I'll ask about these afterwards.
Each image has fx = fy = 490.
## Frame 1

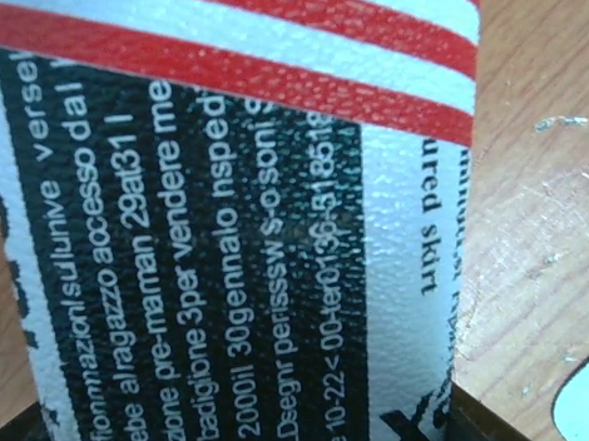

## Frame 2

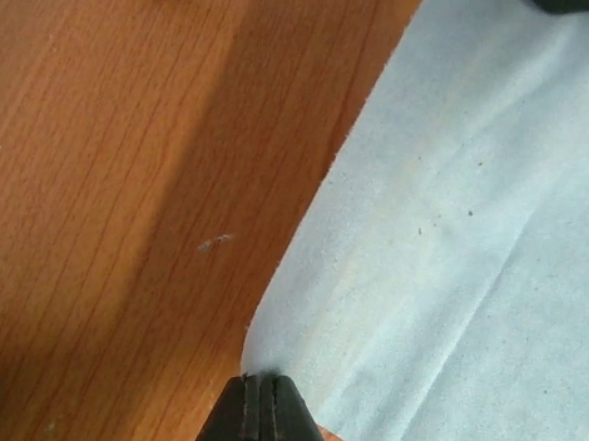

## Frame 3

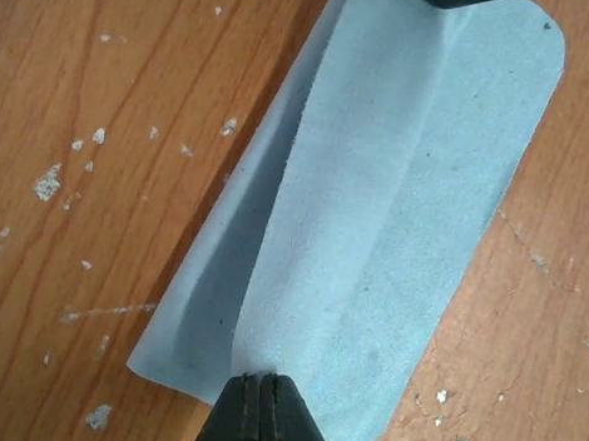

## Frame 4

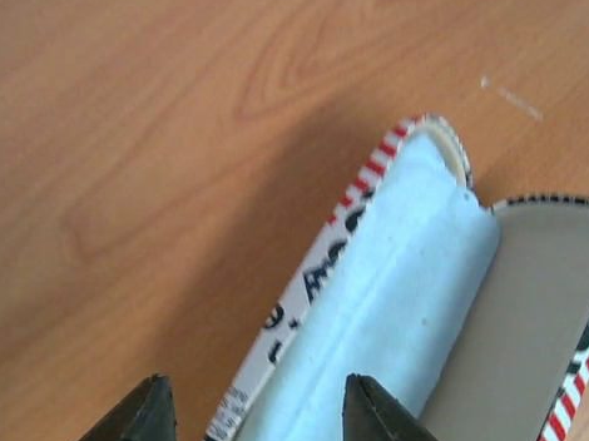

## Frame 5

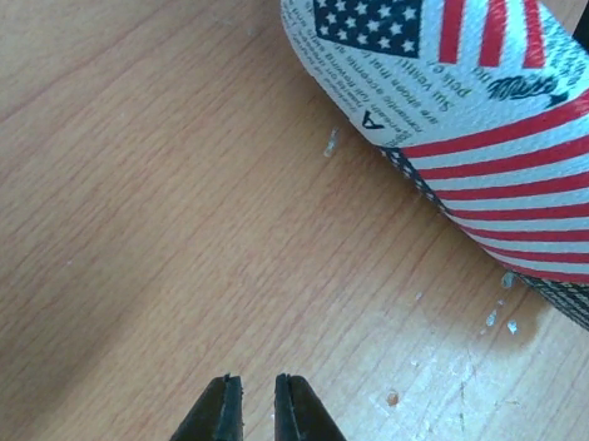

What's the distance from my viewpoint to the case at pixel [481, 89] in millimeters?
The case at pixel [481, 89] has a depth from the camera of 109 millimetres.

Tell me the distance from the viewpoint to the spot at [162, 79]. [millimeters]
The camera sees the spot at [162, 79] at a depth of 145 millimetres.

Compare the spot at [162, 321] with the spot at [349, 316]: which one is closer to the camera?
Of the spot at [162, 321] and the spot at [349, 316], the camera is closer to the spot at [162, 321].

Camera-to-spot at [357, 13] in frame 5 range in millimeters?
The spot at [357, 13] in frame 5 sits 114 millimetres from the camera.

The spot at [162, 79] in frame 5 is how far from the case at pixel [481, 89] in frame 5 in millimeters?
The straight-line distance between the case at pixel [481, 89] in frame 5 and the spot at [162, 79] in frame 5 is 89 millimetres.

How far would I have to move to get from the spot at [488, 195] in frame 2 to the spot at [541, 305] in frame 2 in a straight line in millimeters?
Between the spot at [488, 195] in frame 2 and the spot at [541, 305] in frame 2, the distance is 37 millimetres.

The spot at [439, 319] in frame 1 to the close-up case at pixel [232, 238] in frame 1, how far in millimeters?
A straight line from the spot at [439, 319] in frame 1 to the close-up case at pixel [232, 238] in frame 1 would be 30 millimetres long.

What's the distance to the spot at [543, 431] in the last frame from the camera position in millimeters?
The distance between the camera and the spot at [543, 431] in the last frame comes out to 174 millimetres.

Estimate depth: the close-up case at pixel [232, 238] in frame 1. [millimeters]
The distance between the camera and the close-up case at pixel [232, 238] in frame 1 comes out to 53 millimetres.

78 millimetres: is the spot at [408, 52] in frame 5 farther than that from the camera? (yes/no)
Yes

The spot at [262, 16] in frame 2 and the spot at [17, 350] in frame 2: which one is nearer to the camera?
From the camera's viewpoint, the closer of the spot at [262, 16] in frame 2 and the spot at [17, 350] in frame 2 is the spot at [17, 350] in frame 2.

